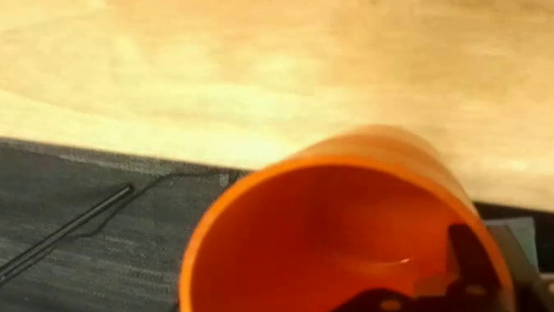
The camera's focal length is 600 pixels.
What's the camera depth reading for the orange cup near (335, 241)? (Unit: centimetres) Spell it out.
twenty-two centimetres

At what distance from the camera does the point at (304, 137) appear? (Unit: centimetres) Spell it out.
twenty-six centimetres

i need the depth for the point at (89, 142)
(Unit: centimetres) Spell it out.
thirty centimetres

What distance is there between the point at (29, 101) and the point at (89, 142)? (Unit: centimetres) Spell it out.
three centimetres

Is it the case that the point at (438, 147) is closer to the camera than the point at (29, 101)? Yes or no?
yes

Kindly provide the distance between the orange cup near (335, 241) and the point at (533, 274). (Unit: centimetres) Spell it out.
ten centimetres

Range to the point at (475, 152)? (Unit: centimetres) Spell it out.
twenty-three centimetres

